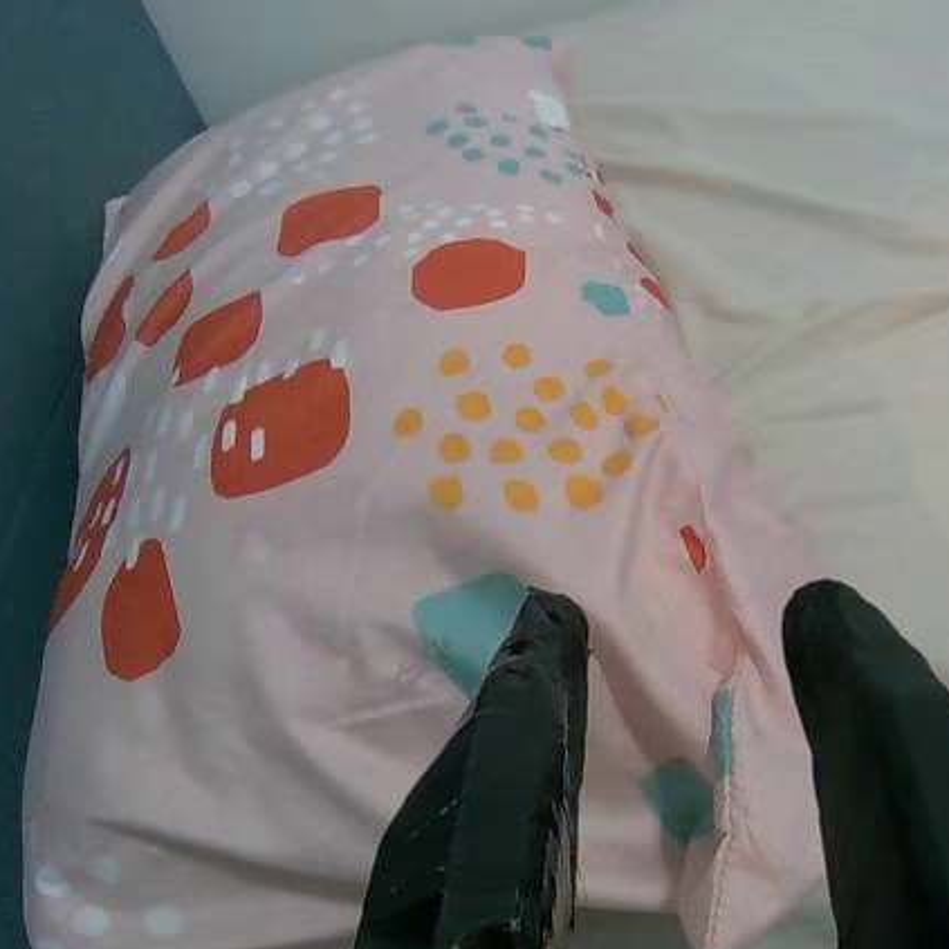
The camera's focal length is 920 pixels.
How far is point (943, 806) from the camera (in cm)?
6.9
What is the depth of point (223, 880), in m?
0.333
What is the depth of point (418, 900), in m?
0.065
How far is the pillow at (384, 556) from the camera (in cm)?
38.1
